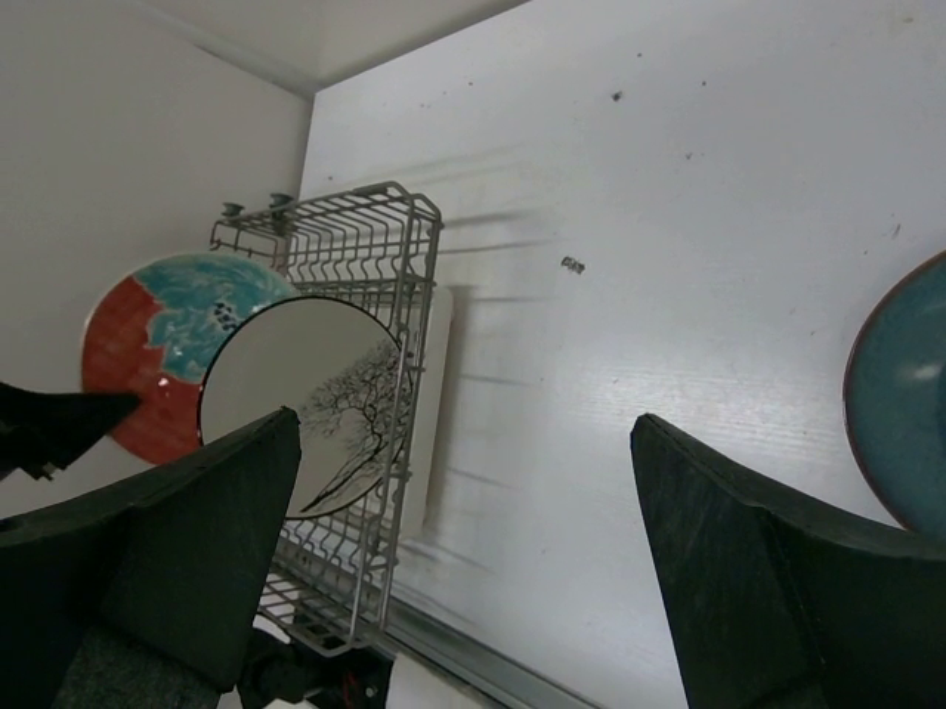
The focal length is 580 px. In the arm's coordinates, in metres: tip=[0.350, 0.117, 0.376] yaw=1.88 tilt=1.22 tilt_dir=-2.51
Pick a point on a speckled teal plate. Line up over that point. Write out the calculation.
Speckled teal plate: at (895, 383)
Going straight down, the gripper lands at: (812, 462)
Error right in the image ≈ 0.058 m
Error up in the image ≈ 0.048 m
Image right, in the arm's axes = (cos(yaw), sin(yaw)) = (cos(1.88), sin(1.88)) = (-0.304, 0.953)
Image up, in the arm's axes = (-sin(yaw), cos(yaw)) = (-0.953, -0.304)
Move = error right × image right + error up × image up = 0.058 × (-0.304, 0.953) + 0.048 × (-0.953, -0.304) = (-0.063, 0.041) m
Target = tip + move = (0.350, 0.117) + (-0.063, 0.041) = (0.287, 0.158) m
Distance to move = √((-0.063)² + 0.041²) = 0.075 m
Already lined up (within 0.02 m)? 0.075 ≥ 0.02, so no
